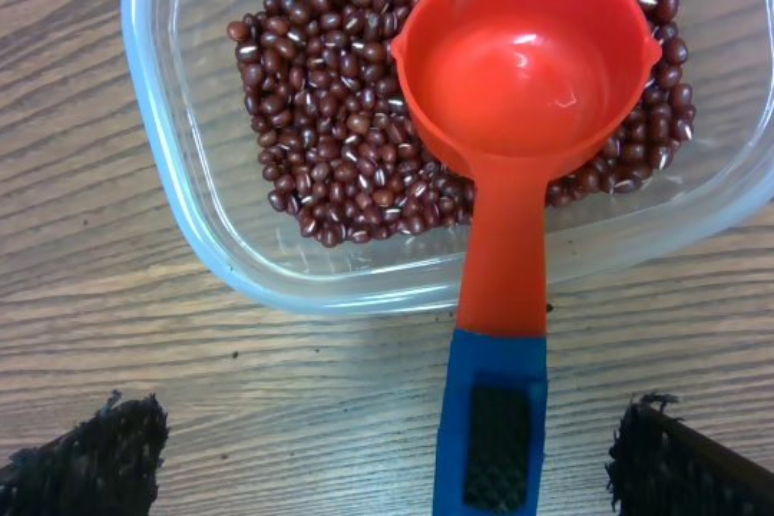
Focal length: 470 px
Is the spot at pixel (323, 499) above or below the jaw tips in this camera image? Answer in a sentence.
The spot at pixel (323, 499) appears below the jaw tips in the camera image.
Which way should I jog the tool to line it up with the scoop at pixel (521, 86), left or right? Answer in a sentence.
To grasp the scoop at pixel (521, 86), the jaws have to slide right.
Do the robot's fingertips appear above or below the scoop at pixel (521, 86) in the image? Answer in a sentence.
In the image, the robot's fingertips are below the scoop at pixel (521, 86).
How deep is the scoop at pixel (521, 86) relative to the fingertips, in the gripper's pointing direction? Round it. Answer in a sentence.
The approach-axis offset between the TCP and the scoop at pixel (521, 86) is 0.08m.
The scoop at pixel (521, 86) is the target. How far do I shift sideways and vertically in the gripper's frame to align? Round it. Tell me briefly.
Move the gripper 0.04m right and 0.06m up.
